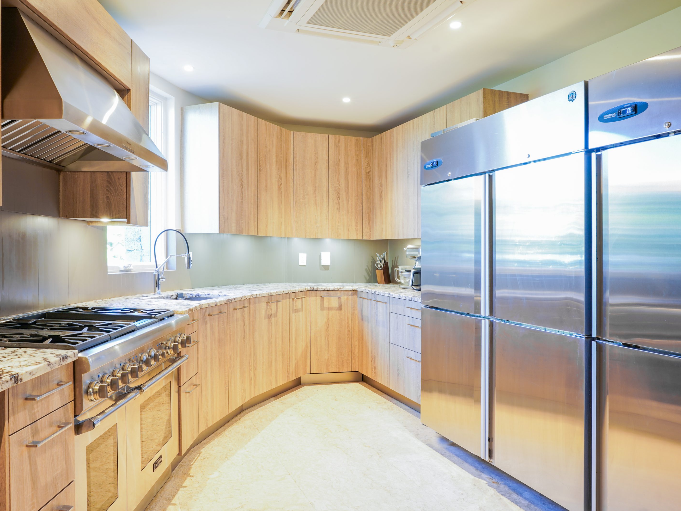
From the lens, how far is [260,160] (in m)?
4.21

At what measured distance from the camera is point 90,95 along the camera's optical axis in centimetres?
189

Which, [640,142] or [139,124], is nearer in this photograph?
[640,142]

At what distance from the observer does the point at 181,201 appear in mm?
3809

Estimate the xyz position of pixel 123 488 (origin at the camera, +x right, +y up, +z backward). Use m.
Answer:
(-0.88, -0.94, -1.96)

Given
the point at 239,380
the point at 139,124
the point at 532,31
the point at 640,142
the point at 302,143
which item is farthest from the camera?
the point at 302,143

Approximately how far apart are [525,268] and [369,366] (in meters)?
2.21

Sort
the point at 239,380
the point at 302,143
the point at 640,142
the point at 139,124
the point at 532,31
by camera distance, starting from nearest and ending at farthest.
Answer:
the point at 640,142, the point at 139,124, the point at 532,31, the point at 239,380, the point at 302,143

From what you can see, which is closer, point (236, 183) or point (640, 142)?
point (640, 142)

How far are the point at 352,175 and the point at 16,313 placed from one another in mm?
3315

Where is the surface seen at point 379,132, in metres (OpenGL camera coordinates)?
(0.43, 1.40, -5.39)

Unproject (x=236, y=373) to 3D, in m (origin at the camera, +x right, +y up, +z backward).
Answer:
(-0.75, -0.83, -3.43)

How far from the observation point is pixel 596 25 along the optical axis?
280cm

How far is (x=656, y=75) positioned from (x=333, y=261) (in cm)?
365

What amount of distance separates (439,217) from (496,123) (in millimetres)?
682

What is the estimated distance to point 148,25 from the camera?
271 centimetres

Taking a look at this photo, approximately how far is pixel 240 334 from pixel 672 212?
265cm

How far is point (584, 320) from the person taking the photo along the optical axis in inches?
84.1

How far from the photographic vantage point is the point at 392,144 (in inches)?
179

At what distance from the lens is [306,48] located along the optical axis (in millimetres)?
3050

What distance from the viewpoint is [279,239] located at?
4912 mm

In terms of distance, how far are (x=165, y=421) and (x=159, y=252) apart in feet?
4.94

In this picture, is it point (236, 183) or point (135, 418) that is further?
point (236, 183)
